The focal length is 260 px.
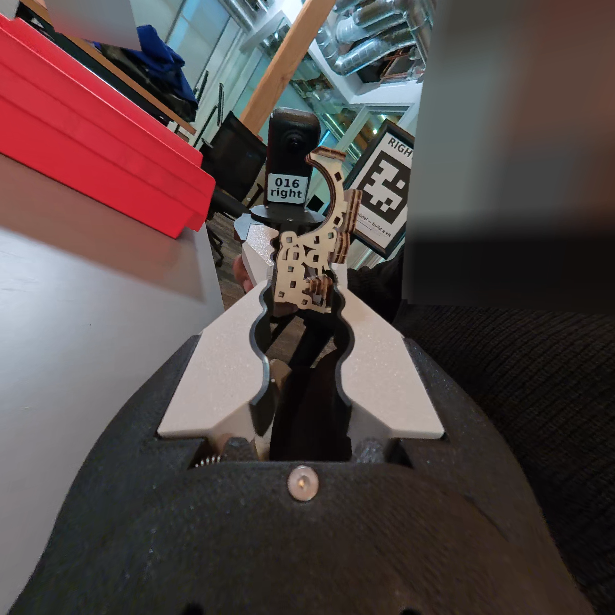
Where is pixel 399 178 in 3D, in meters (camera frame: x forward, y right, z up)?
(0.753, 0.268, 0.377)

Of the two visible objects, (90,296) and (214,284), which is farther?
(214,284)

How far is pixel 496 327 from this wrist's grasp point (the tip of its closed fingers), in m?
0.184

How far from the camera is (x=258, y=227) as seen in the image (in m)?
0.221

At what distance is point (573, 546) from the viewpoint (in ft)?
0.477

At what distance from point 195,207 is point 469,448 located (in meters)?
0.378

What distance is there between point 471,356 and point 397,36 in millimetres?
3674

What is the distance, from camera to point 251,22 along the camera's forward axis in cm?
423.7

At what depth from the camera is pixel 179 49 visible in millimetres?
4851

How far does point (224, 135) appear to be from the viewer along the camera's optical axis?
7.061ft

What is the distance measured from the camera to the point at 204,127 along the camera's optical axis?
2.536 m

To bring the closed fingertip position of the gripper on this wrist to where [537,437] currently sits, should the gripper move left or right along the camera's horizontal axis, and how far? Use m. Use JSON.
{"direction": "right", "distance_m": 0.160}

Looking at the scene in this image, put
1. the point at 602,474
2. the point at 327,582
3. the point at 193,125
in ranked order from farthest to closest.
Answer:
the point at 193,125 → the point at 602,474 → the point at 327,582

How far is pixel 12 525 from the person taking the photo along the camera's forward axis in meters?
0.091

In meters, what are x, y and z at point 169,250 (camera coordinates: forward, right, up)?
(0.332, -0.177, 0.074)

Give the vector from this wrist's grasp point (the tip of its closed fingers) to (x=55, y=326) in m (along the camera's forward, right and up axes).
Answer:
(0.004, -0.153, -0.026)

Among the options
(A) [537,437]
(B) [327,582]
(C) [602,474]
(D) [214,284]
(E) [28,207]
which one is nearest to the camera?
(B) [327,582]

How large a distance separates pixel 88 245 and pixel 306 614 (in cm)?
30.0

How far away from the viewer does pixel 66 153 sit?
0.272 metres

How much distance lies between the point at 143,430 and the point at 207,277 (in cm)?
29.9

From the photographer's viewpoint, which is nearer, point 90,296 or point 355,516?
point 355,516

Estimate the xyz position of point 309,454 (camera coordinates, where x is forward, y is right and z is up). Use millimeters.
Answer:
(233, 2, -133)

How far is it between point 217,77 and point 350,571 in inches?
262.44

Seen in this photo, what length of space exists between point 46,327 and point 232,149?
2514 millimetres

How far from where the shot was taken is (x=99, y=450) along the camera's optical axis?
0.059 metres

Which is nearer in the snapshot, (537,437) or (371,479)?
(371,479)

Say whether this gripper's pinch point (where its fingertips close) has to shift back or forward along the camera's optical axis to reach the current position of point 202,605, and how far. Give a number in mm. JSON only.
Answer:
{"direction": "back", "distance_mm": 116}
